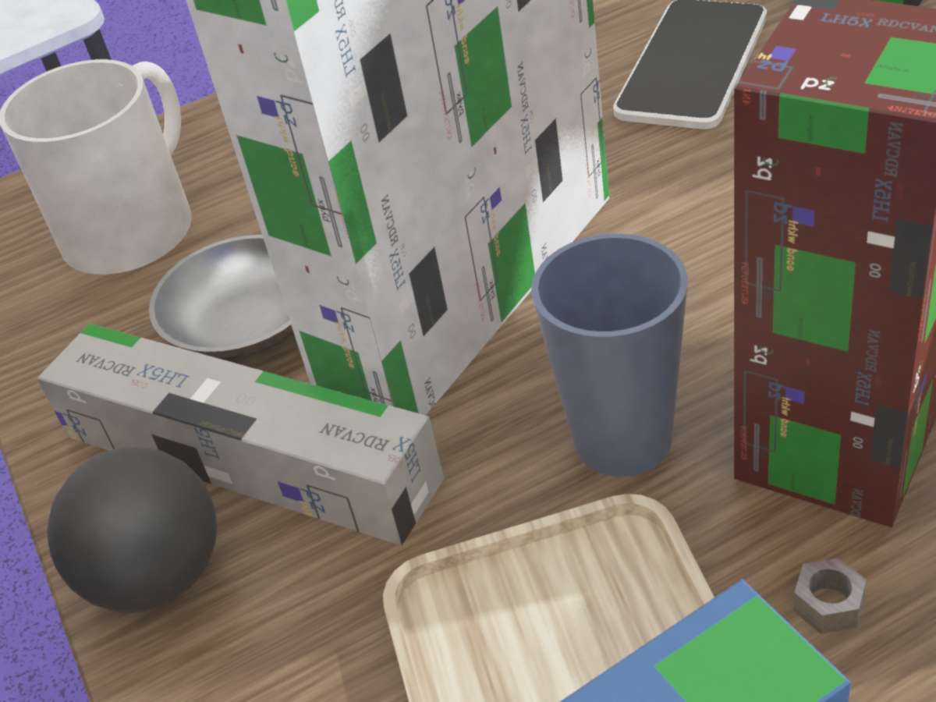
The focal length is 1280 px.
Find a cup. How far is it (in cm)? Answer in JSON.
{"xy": [620, 366], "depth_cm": 53.3}
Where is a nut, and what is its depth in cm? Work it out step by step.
Position in the image: (835, 580)
Opposite edges: (820, 632), (838, 558)
Size in the image = √((838 - 820)² + (632 - 558)²) = 76 px
Physical size ≈ 3.2 cm
Distance from the camera = focal length · physical size / size in the image = 1280 · 3.2 / 76 = 53.9 cm
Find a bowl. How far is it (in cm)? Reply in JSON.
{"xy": [221, 300], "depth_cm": 72.4}
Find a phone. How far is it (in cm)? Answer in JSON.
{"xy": [691, 64], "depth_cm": 82.2}
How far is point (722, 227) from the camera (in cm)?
71.3
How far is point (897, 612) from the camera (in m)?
0.52
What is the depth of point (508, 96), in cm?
61.6
